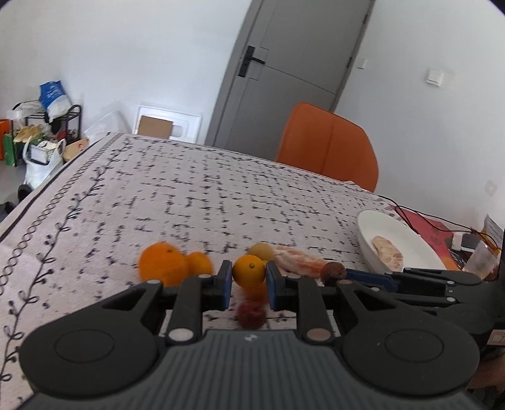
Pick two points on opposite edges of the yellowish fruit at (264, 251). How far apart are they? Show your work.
Real size ≈ 2.4 cm
Edge pixels: (252, 246), (274, 256)
Size in the image = √((274 - 252)² + (256 - 246)²) = 24 px
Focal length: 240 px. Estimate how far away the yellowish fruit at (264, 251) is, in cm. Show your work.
Distance = focal length · real size / size in the image = 240 · 2.4 / 24 = 24.0 cm
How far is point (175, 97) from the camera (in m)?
1.419
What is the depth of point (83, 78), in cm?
115.4
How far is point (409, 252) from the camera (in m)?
0.348
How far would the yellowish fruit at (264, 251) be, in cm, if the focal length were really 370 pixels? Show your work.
Distance = focal length · real size / size in the image = 370 · 2.4 / 24 = 37.0 cm
